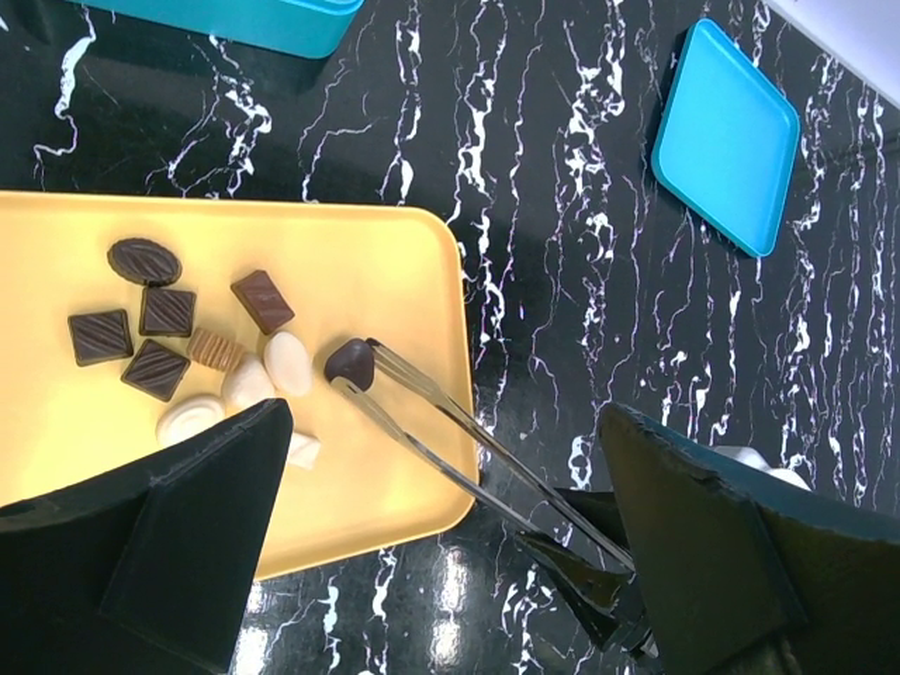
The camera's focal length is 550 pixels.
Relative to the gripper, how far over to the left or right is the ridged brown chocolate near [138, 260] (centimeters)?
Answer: left 16.6 centimeters
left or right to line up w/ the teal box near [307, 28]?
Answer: left
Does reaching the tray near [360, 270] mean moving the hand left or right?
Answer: left
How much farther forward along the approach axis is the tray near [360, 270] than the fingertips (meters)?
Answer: roughly 0.189 meters
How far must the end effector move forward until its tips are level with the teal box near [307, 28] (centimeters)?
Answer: roughly 26.9 centimeters
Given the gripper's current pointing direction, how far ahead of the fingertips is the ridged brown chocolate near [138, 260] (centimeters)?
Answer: roughly 13.8 centimeters
